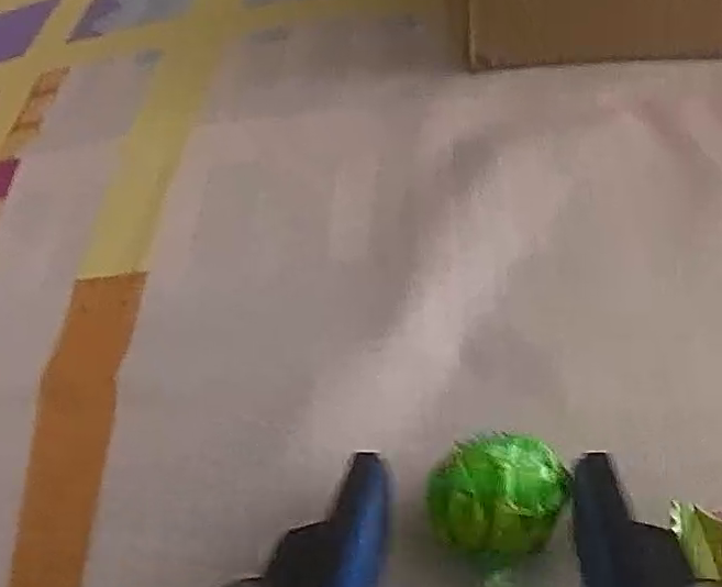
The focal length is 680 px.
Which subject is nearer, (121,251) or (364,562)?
(364,562)

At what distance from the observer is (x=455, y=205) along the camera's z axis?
174 millimetres

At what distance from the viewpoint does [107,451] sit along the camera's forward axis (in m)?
0.148

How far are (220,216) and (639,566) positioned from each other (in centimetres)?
14.2

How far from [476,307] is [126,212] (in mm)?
109

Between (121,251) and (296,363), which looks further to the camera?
(121,251)

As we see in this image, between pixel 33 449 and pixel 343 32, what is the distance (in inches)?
6.76

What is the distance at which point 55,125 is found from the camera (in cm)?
23.2

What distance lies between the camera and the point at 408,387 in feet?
0.475

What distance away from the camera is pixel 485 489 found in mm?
108

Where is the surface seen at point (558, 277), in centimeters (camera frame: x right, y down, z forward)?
(4.7, -0.4, 15.5)

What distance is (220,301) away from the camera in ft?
0.550

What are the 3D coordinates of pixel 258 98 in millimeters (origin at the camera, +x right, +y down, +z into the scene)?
(-35, -64, 217)

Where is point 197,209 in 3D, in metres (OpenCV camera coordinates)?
(-0.047, -0.024, 0.189)

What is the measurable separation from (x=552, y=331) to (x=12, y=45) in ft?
0.952

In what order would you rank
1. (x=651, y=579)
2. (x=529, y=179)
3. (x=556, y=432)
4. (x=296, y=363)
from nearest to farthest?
(x=651, y=579)
(x=556, y=432)
(x=296, y=363)
(x=529, y=179)

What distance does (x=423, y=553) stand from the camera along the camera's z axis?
0.123 m

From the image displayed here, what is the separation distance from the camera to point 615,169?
17.3cm

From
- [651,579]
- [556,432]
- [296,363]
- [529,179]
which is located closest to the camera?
[651,579]

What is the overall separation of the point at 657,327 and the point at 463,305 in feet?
0.149

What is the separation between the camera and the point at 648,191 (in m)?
0.166

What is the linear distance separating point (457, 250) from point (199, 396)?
0.071 metres
